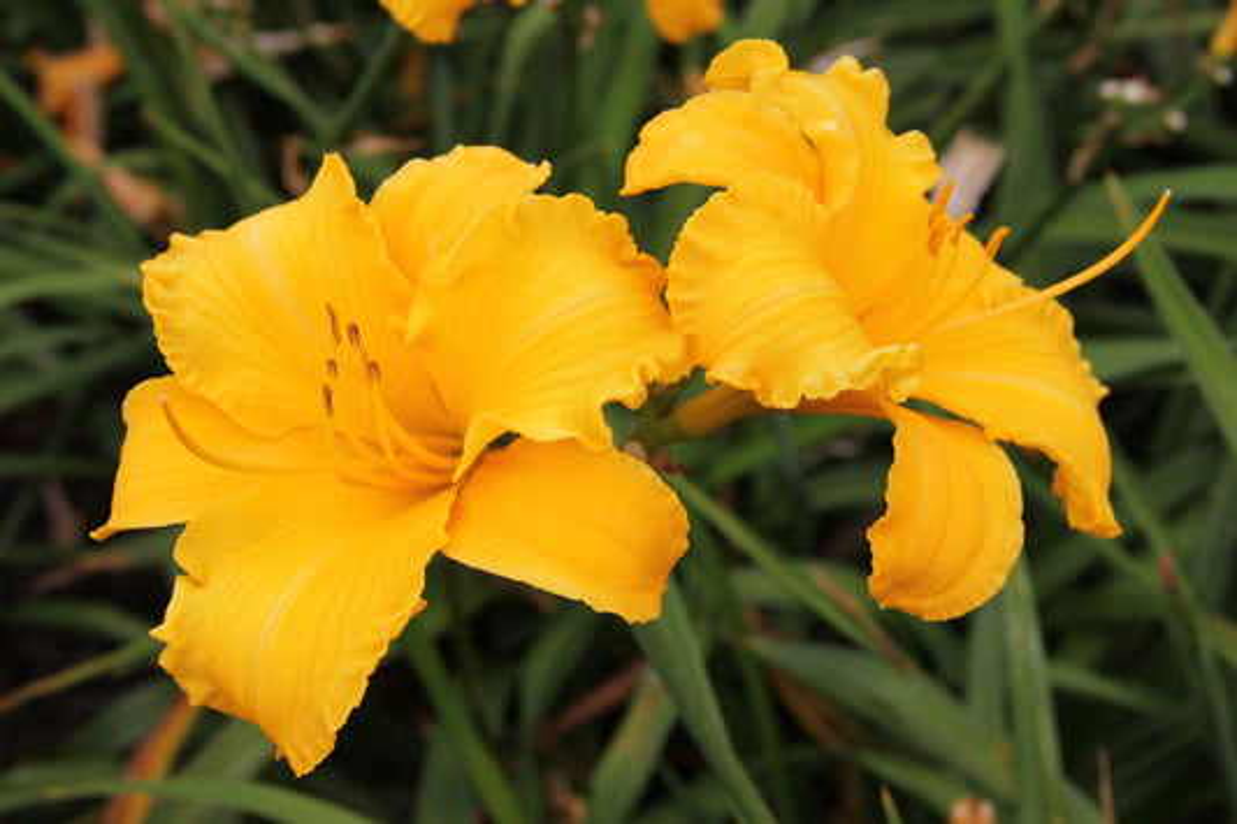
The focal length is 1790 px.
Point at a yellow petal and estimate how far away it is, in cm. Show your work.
Location: (295, 602)
Opposite edges: (207, 704), (391, 493)
Apparent size = √((391 − 207)² + (704 − 493)²) = 280 px
Physical size ≈ 5.8 cm
Distance from the camera = focal length × physical size / apparent size = 1790 × 5.8 / 280 = 37.1 cm
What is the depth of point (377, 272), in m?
0.40
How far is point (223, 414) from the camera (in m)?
0.41
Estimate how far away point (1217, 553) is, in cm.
54.9
